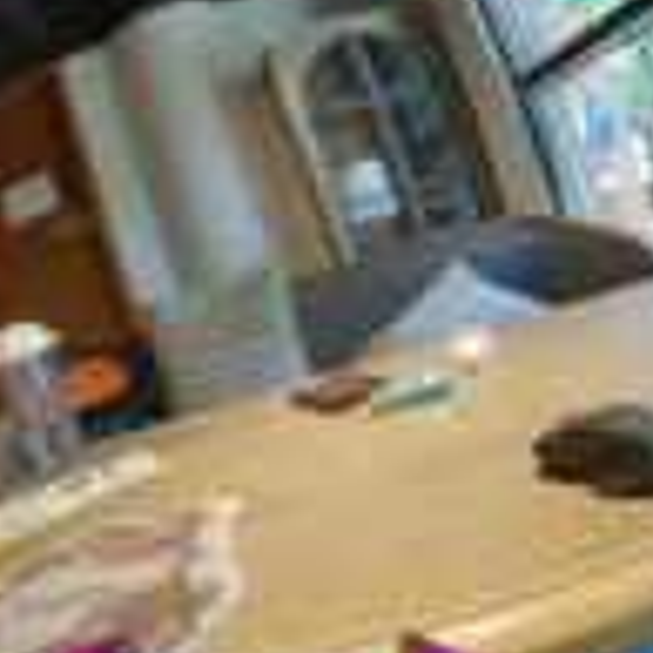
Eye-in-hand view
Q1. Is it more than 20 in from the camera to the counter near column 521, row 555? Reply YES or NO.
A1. NO.

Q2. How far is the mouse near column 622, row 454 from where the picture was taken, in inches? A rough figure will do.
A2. 12 in.

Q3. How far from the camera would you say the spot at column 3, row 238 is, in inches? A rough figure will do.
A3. 116 in.

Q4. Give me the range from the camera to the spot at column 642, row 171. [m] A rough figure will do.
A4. 1.84 m.

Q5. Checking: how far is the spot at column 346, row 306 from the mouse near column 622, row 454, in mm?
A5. 1456 mm.

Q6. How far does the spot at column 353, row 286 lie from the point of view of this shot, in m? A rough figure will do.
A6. 1.76 m.

